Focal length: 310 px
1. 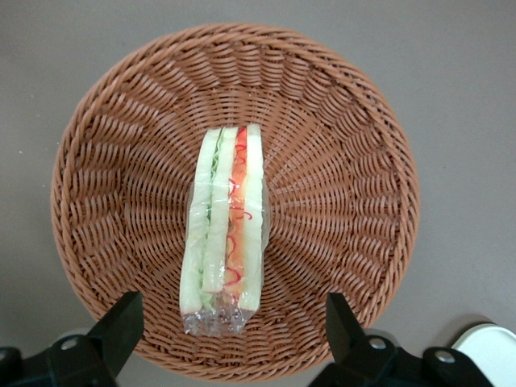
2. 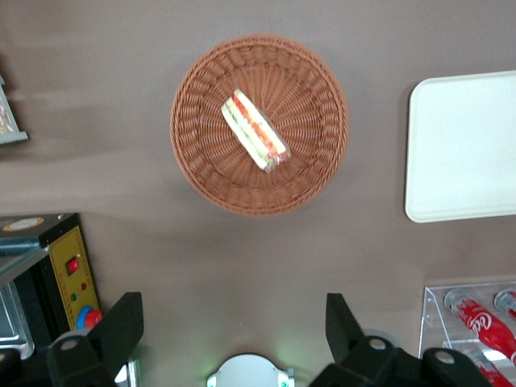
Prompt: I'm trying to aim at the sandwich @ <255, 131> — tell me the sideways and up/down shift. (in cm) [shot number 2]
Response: 0.6 centimetres to the right, 10.0 centimetres up.

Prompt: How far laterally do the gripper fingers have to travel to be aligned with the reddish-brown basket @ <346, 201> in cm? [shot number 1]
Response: 9.3 centimetres to the right.

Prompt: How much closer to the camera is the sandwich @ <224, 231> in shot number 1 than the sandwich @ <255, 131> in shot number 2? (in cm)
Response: 27.1 centimetres.

